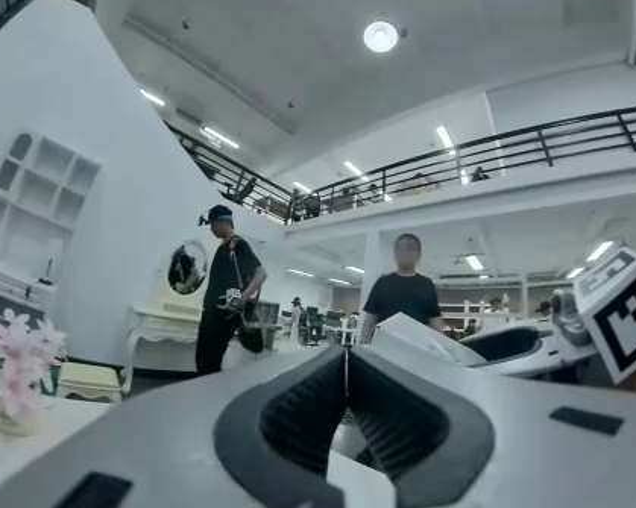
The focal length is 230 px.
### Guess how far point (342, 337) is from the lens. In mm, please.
7176 millimetres

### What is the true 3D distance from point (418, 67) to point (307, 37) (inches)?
96.4 inches

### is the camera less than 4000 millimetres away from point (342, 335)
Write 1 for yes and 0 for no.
0

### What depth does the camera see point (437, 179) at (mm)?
3350 millimetres

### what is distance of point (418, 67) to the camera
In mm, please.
3548 millimetres

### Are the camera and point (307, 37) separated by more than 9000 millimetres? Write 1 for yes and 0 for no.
0

